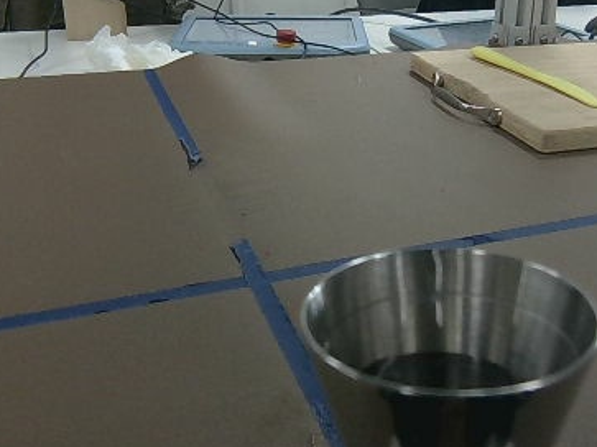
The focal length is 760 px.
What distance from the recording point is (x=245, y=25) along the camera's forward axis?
4.060ft

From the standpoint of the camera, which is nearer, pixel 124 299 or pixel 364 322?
pixel 364 322

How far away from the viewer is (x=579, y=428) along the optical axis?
27.7 cm

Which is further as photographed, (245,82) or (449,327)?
(245,82)

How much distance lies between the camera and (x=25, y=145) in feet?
1.794

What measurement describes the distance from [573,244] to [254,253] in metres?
0.171

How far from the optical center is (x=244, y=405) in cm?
29.5

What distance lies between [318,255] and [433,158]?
160mm

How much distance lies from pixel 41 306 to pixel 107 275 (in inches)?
1.39

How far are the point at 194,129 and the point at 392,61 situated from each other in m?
0.266

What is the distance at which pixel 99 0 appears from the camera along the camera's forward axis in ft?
4.111

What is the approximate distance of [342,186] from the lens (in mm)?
478

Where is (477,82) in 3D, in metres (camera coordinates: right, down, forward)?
(0.150, -0.118, 0.623)

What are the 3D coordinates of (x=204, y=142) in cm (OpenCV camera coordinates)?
(-6.6, -5.8, 54.9)

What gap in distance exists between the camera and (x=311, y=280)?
0.376 m

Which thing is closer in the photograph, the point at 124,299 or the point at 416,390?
the point at 416,390

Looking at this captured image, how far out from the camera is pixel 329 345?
18.9 cm
